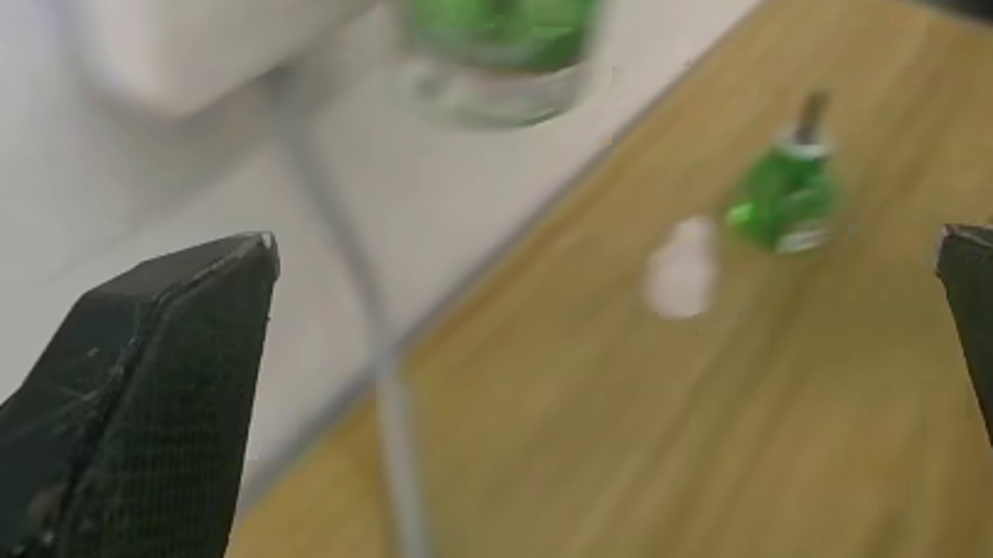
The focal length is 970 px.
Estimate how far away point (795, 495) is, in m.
0.337
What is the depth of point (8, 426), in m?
0.066
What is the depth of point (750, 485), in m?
0.340
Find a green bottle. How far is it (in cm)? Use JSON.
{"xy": [782, 210], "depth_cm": 42.6}
